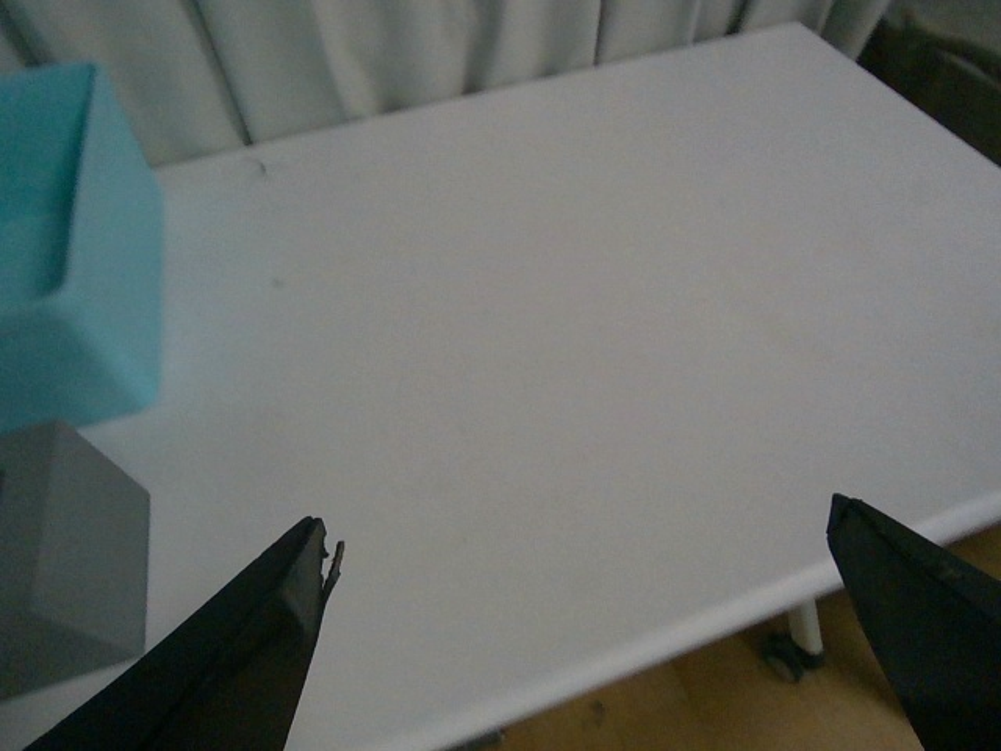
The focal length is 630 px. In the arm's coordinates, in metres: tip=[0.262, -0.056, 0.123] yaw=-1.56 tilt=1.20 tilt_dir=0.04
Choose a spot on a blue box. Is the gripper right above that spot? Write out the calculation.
Blue box: at (82, 204)
Going straight down, the gripper lands at: (546, 748)
Error right in the picture ~ -0.241 m
Error up in the picture ~ 0.234 m
Picture right, in the arm's axes = (cos(yaw), sin(yaw)) = (cos(-1.56), sin(-1.56)) = (0.011, -1.000)
Picture up, in the arm's axes = (-sin(yaw), cos(yaw)) = (1.000, 0.011)
Move = error right * picture right + error up * picture up = -0.241 * (0.011, -1.000) + 0.234 * (1.000, 0.011) = (0.231, 0.244) m
Goal = tip + move = (0.262, -0.056) + (0.231, 0.244) = (0.493, 0.188) m
Distance to move = sqrt(0.231**2 + 0.244**2) = 0.336 m
Lined up (within 0.02 m)? 0.336 >= 0.02, so no
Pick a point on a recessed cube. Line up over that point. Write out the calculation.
Recessed cube: at (74, 515)
Going straight down, the gripper lands at: (546, 748)
Error right in the picture ~ -0.204 m
Error up in the picture ~ 0.076 m
Picture right, in the arm's axes = (cos(yaw), sin(yaw)) = (cos(-1.56), sin(-1.56)) = (0.011, -1.000)
Picture up, in the arm's axes = (-sin(yaw), cos(yaw)) = (1.000, 0.011)
Move = error right * picture right + error up * picture up = -0.204 * (0.011, -1.000) + 0.076 * (1.000, 0.011) = (0.074, 0.205) m
Goal = tip + move = (0.262, -0.056) + (0.074, 0.205) = (0.336, 0.149) m
Distance to move = sqrt(0.074**2 + 0.205**2) = 0.218 m
Lined up before moving (within 0.02 m)? 0.218 >= 0.02, so no
